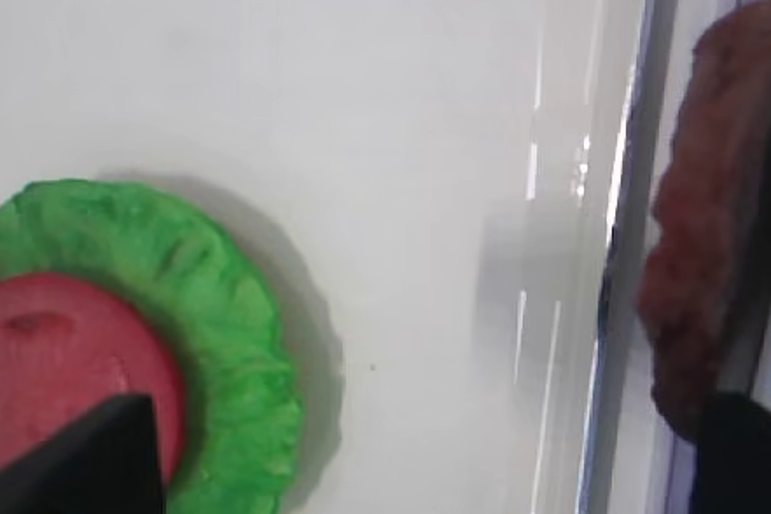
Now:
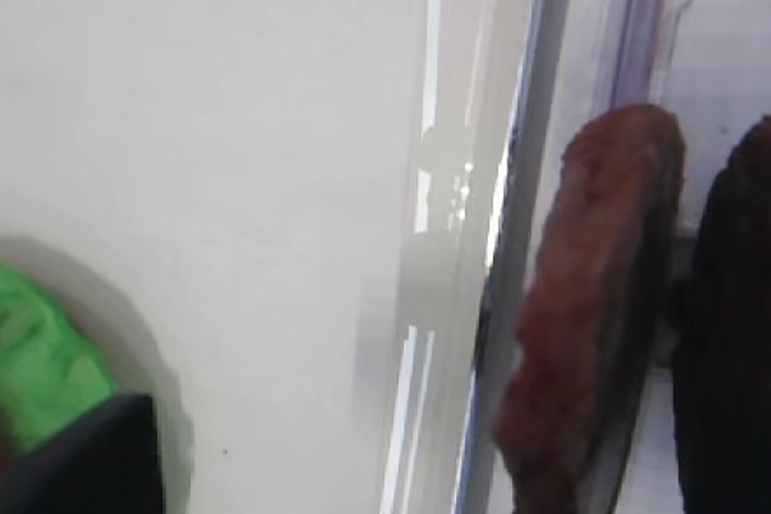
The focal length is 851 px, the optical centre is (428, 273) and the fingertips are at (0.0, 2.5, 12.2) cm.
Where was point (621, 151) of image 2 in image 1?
[752, 37]
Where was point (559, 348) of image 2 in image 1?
[696, 219]
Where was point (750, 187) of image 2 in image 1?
out of view
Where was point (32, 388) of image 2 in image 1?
[204, 308]
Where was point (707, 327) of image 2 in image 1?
out of view
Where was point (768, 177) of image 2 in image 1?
out of view
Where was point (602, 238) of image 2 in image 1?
[736, 116]
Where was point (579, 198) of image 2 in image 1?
[712, 82]
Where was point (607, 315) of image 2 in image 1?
[743, 188]
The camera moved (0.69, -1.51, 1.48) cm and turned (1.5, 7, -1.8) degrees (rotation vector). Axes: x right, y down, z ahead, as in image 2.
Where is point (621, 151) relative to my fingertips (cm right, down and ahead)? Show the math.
Match in image 1: (752, 37)
Lens distortion: small
Without the rotation = (752, 37) rotated by (-1.5, -7, 1.8) degrees = (642, 77)
Disparity in y = 77 - 151 = -74 px
Pixels from centre = 77 - 273 = -196 px
Depth = (focal length * move down - pixels from centre * move ahead) / disparity = (851 * (-1.51) - (-196) * 1.48) / (-74) = (-1285.01 - (-290.08)) / (-74) = -994.93 / (-74) = 13.4 cm
Right of the camera = (x - centre x) * depth / focal length = (621 - 428) * 13.4 / 851 = 3.0 cm
Down from the camera = (y - centre y) * depth / focal length = (151 - 273) * 13.4 / 851 = -1.9 cm
From the fingertips = (right, down, depth) - fingertips = (3.0, -1.9, 13.4) - (0.0, 2.5, 12.2) = (3.0, -4.4, 1.2) cm
Between the fingers? no
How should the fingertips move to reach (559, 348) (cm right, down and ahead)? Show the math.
Match in image 1: (696, 219)
Lens distortion: small
Without the rotation = (696, 219) rotated by (-1.5, -7, 1.8) degrees = (586, 249)
Disparity in y = 249 - 348 = -99 px
Pixels from centre = 249 - 273 = -24 px
Depth = (focal length * move down - pixels from centre * move ahead) / disparity = (851 * (-1.51) - (-24) * 1.48) / (-99) = (-1285.01 - (-35.52)) / (-99) = -1249.49 / (-99) = 12.6 cm
Right of the camera = (x - centre x) * depth / focal length = (559 - 428) * 12.6 / 851 = 1.9 cm
Down from the camera = (y - centre y) * depth / focal length = (348 - 273) * 12.6 / 851 = 1.1 cm
From the fingertips = (right, down, depth) - fingertips = (1.9, 1.1, 12.6) - (0.0, 2.5, 12.2) = (1.9, -1.4, 0.4) cm
Between the fingers? maybe
